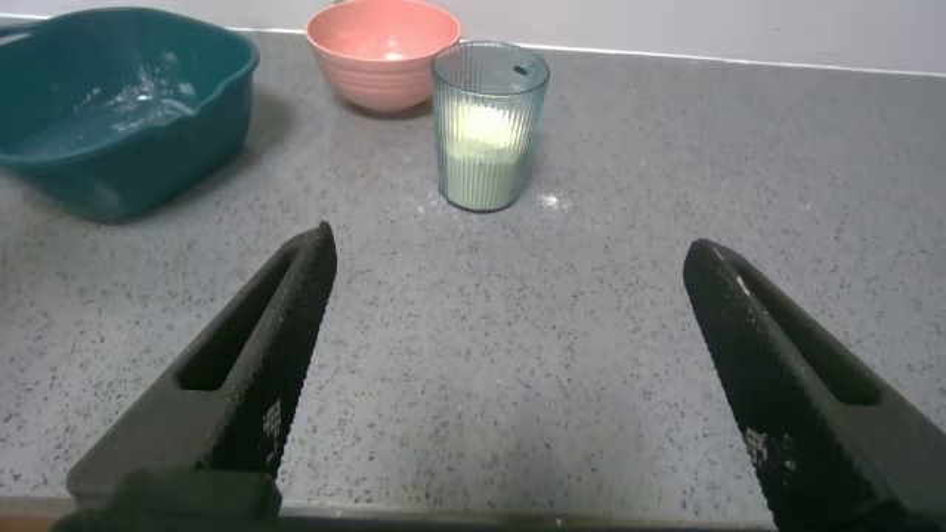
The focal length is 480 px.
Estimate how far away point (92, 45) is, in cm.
41.8
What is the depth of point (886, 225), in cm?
41.0
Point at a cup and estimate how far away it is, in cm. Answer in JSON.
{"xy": [488, 126], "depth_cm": 32.9}
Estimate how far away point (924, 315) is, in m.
0.344
